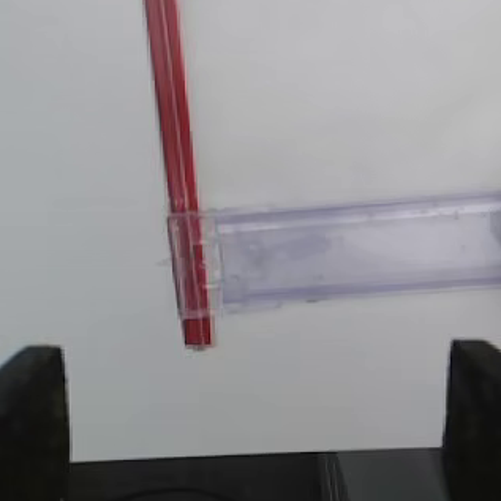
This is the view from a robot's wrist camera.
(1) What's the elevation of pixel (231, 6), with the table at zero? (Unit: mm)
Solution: 0
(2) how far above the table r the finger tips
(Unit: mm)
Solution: 156
